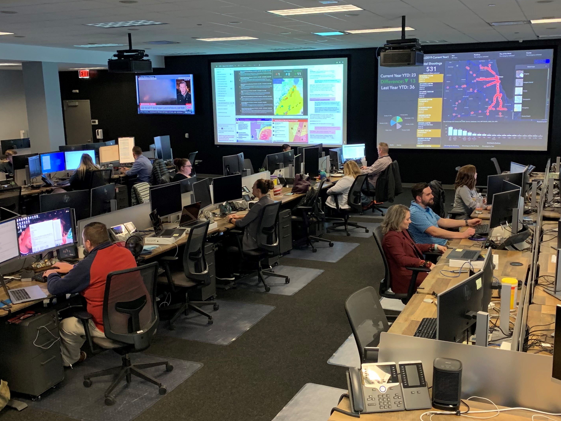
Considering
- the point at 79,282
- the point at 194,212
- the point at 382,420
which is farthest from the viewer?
the point at 194,212

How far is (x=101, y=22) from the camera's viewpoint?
25.2 feet

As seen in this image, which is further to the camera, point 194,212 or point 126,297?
point 194,212

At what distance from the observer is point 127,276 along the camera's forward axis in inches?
154

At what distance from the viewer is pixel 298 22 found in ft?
25.3

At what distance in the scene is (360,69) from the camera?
1212 cm

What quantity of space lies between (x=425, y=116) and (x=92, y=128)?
358 inches

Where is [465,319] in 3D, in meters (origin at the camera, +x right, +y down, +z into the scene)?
(0.99, 0.58, 2.97)

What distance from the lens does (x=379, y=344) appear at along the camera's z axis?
273cm

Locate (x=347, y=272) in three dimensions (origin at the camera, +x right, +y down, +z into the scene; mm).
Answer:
(825, 762, 6876)

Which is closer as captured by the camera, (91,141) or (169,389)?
(169,389)

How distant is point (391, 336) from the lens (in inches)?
105

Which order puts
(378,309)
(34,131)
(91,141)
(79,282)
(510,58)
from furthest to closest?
(91,141)
(34,131)
(510,58)
(79,282)
(378,309)

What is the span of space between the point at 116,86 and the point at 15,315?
476 inches

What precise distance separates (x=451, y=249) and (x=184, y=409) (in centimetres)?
268

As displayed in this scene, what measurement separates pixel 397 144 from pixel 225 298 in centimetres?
700

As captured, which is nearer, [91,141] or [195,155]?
[195,155]

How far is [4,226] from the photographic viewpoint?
14.4 feet

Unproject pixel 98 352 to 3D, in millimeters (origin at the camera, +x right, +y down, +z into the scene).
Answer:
(-1519, 1186, 4742)

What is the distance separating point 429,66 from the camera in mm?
11298

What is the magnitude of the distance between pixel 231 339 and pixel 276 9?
3801 millimetres

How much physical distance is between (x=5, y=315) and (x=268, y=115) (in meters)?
9.93

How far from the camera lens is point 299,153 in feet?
31.9
